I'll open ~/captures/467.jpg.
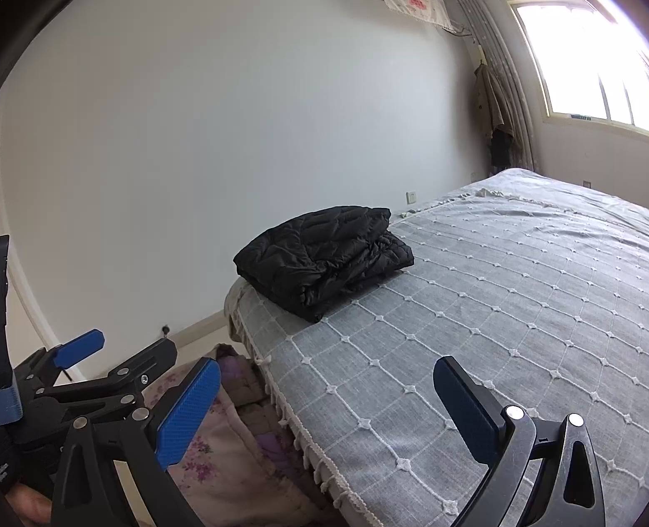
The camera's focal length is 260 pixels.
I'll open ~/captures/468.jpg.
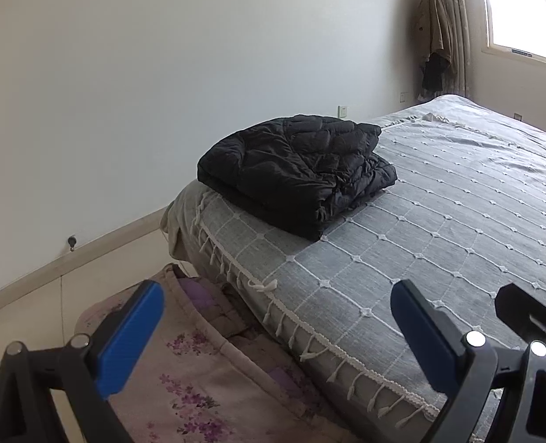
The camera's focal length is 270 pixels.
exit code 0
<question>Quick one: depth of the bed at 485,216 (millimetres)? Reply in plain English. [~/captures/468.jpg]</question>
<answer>Around 403 millimetres.</answer>
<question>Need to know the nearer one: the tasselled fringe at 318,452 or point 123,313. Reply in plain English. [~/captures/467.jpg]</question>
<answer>The tasselled fringe at 318,452 is closer.</answer>
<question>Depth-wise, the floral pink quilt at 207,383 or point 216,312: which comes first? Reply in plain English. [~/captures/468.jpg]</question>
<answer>It looks like the floral pink quilt at 207,383 is nearer.</answer>
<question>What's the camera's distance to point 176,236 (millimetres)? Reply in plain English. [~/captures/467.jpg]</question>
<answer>Estimated at 1191 millimetres.</answer>
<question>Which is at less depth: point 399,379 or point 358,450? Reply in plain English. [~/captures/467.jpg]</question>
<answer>It's point 358,450.</answer>
